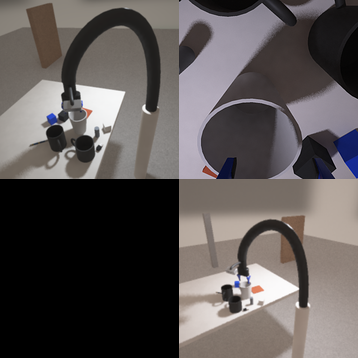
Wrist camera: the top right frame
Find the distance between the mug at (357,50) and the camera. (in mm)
248 mm

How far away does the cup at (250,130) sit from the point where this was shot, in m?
0.245 m

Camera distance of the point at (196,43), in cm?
23.7 cm

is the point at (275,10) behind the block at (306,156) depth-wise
No

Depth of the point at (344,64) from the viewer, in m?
0.254 m

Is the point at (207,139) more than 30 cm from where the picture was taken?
No

